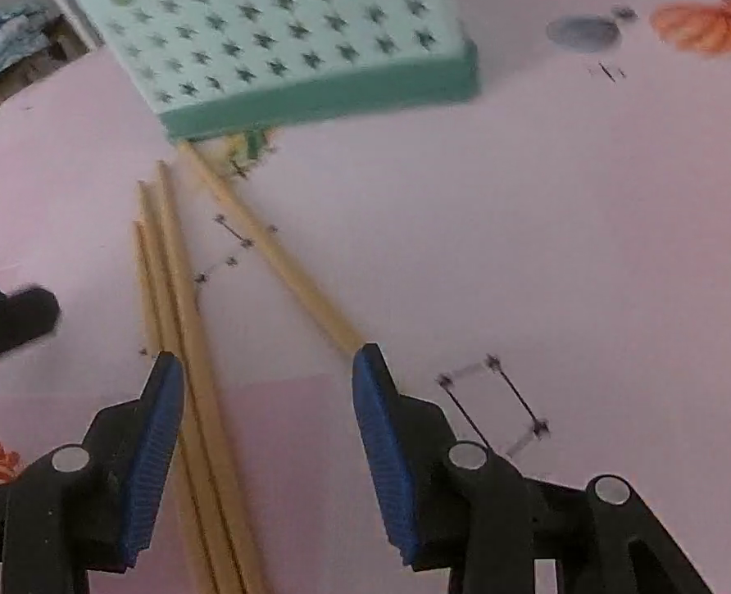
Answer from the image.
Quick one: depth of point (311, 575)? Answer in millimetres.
123 mm

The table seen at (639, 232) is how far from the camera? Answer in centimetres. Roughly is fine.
16 cm

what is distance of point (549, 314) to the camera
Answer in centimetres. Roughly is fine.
15 cm

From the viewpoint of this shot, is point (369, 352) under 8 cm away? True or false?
False

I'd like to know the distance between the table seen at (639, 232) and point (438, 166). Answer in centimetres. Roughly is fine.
9 cm

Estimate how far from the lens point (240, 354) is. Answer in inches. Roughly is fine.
7 in

